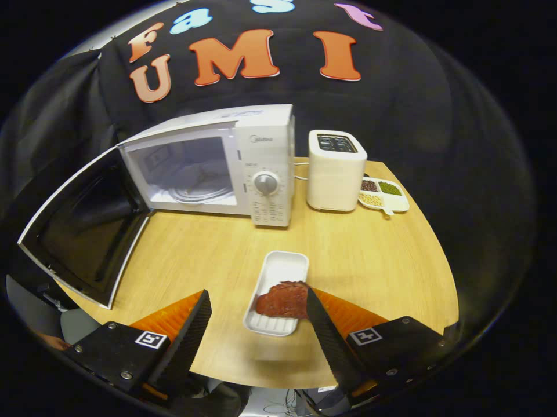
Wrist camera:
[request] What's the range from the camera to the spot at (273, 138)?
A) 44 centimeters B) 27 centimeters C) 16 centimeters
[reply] B) 27 centimeters
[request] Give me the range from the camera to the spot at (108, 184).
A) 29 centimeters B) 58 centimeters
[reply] A) 29 centimeters
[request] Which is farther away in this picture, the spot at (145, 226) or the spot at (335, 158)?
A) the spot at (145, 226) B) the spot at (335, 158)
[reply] A) the spot at (145, 226)
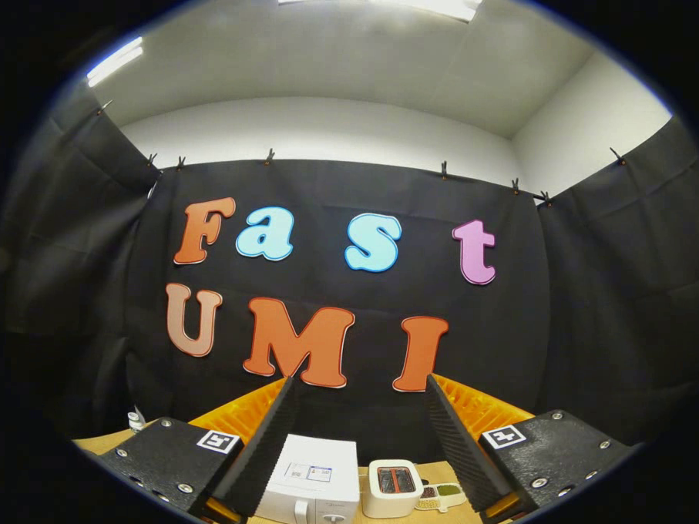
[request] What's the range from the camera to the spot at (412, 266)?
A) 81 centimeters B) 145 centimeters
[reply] A) 81 centimeters
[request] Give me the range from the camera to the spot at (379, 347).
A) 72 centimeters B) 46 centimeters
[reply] A) 72 centimeters
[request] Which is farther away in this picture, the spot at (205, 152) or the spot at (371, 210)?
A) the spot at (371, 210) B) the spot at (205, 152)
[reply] B) the spot at (205, 152)
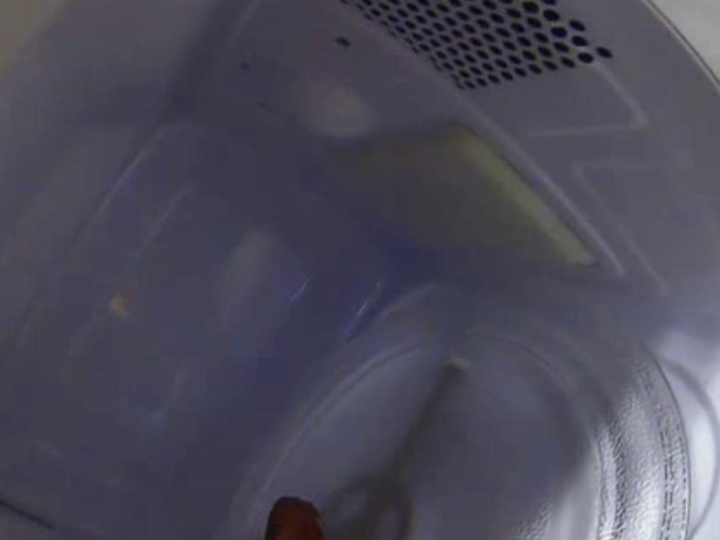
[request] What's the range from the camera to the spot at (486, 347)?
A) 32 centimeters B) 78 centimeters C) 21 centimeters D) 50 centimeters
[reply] C) 21 centimeters
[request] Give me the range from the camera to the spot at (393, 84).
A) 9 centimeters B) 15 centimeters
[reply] B) 15 centimeters
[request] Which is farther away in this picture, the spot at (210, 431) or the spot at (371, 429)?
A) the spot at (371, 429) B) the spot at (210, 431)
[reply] B) the spot at (210, 431)
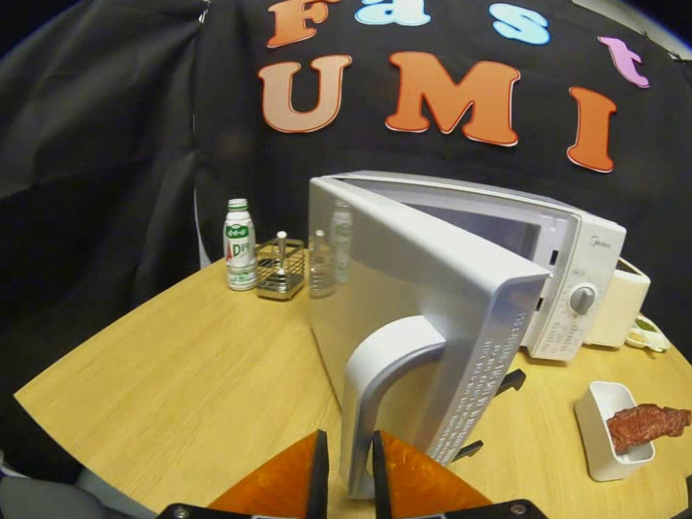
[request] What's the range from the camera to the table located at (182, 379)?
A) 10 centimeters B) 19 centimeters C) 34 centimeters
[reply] C) 34 centimeters
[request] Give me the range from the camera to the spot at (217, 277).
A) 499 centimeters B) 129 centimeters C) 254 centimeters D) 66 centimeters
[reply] D) 66 centimeters
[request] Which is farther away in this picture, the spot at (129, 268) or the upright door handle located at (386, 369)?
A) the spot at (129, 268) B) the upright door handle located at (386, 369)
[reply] A) the spot at (129, 268)
